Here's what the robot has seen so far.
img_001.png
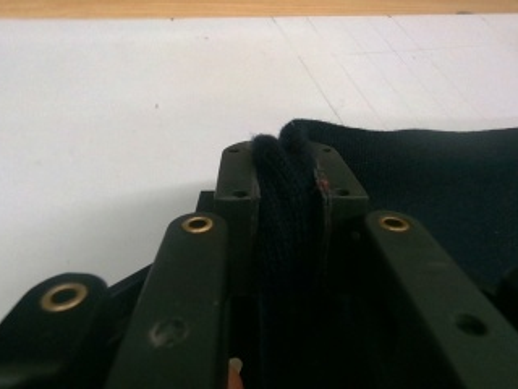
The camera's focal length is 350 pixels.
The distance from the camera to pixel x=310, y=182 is 4 inches.
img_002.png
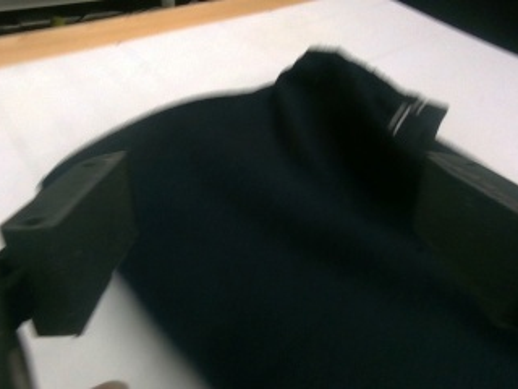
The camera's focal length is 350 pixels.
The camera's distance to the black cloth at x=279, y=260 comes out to 7 inches.
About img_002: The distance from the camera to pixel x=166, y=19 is 17 inches.
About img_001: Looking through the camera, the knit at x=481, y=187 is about 8 inches away.
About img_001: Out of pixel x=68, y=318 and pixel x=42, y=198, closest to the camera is pixel x=68, y=318.
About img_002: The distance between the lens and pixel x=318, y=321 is 6 inches.
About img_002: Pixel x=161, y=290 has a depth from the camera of 7 inches.
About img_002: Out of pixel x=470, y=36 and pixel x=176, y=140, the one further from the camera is pixel x=470, y=36.
